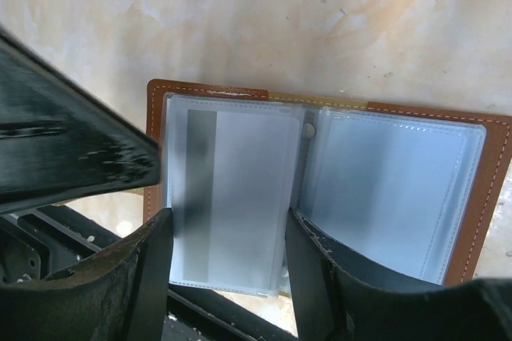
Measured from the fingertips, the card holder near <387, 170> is 7.3 centimetres away.
